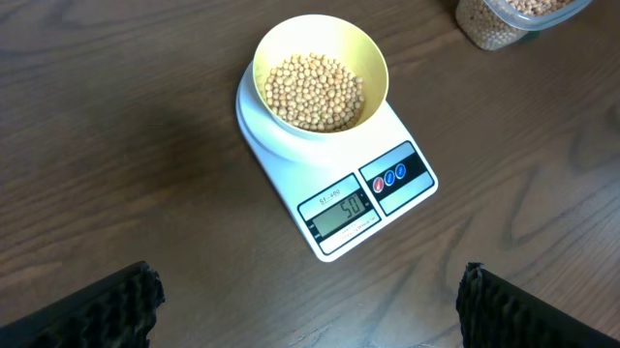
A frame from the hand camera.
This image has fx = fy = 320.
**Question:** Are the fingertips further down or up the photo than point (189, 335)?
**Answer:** up

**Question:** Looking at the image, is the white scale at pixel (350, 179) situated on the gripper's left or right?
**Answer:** right

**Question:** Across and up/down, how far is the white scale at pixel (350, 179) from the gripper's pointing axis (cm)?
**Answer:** 3.7 cm right and 7.0 cm down

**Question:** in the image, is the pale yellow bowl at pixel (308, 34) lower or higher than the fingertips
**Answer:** higher

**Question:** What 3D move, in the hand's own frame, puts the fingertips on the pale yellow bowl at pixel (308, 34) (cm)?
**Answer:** 0.4 cm left, 6.0 cm up and 25.8 cm forward

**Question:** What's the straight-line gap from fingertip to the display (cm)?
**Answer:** about 21.6 cm

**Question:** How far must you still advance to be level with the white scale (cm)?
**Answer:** about 20.8 cm

